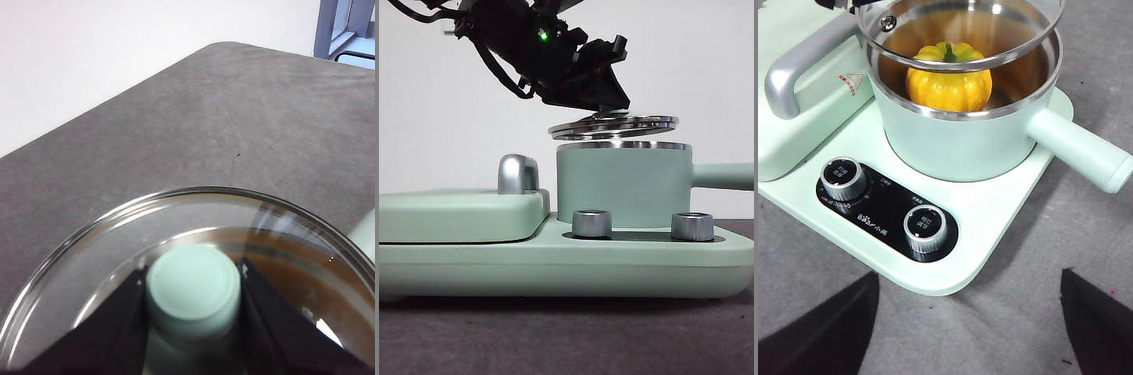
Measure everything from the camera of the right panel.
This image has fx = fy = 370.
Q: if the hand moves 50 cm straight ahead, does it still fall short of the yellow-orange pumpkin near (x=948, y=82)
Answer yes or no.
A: no
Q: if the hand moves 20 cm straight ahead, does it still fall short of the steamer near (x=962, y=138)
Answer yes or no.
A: no
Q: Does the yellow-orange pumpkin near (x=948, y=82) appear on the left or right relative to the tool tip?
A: left
